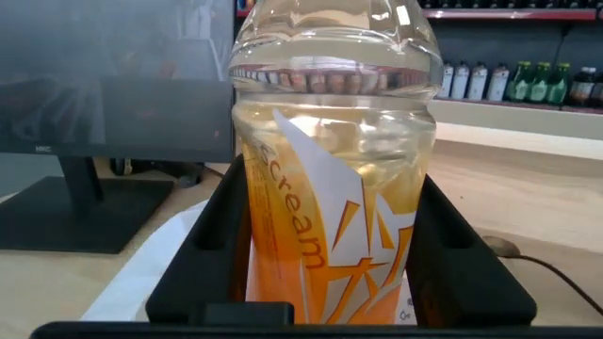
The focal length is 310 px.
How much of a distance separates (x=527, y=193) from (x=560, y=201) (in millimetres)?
39

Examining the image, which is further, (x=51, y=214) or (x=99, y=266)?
(x=51, y=214)

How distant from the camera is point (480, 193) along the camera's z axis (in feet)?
1.41

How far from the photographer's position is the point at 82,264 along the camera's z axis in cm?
36.8

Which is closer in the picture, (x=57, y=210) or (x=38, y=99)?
(x=38, y=99)

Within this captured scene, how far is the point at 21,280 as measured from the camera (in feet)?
1.14

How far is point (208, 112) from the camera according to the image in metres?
0.37

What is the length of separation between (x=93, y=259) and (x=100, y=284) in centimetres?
5.1

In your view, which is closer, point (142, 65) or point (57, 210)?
point (142, 65)

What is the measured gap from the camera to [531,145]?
0.30m

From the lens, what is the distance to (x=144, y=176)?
0.54 m

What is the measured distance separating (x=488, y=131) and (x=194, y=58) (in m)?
0.33

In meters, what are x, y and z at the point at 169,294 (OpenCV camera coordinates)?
(-0.028, 0.026, 0.065)

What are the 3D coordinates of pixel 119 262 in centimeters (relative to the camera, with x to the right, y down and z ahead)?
(-21.7, 11.1, 37.0)

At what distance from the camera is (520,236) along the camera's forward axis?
426 millimetres

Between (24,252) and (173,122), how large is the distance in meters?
0.25

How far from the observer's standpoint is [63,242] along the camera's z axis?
0.39 m

